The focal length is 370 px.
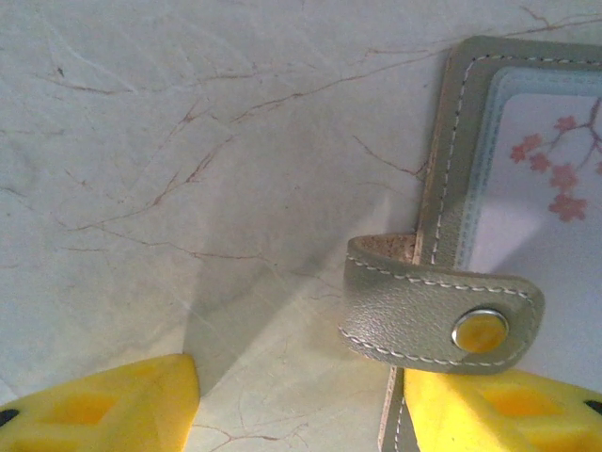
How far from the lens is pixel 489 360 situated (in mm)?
68

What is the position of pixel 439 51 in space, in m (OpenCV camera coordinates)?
(0.028, -0.035, 0.072)

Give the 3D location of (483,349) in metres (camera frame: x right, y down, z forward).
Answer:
(0.034, 0.022, 0.066)

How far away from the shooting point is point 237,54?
0.231ft

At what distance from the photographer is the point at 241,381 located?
90mm

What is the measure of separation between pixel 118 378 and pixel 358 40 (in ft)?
0.270

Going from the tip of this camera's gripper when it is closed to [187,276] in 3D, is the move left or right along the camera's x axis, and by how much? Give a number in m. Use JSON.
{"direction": "left", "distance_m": 0.025}

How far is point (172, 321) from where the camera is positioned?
0.278 feet

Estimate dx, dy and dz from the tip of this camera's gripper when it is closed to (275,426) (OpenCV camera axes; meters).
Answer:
(-0.006, 0.016, 0.002)

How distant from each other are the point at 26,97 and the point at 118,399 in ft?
0.197

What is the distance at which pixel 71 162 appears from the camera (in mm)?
74

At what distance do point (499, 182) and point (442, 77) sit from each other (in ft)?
0.084

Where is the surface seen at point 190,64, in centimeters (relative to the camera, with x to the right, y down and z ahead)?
(-2.0, -3.1, 7.0)

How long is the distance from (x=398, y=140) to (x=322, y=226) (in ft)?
0.079

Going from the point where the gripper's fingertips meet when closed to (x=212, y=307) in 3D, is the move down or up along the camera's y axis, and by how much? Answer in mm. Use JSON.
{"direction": "up", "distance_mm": 17}

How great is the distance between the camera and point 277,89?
2.85 inches

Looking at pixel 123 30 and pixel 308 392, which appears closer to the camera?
pixel 123 30

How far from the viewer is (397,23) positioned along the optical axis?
0.070 metres

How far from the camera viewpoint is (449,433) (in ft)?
0.223

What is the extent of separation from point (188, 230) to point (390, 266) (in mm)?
43

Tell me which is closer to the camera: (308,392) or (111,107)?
(111,107)

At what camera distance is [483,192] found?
3.13 inches

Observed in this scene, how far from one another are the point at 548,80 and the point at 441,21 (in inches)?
1.02

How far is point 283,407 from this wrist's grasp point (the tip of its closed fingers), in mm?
11

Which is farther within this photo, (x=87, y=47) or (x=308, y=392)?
(x=308, y=392)
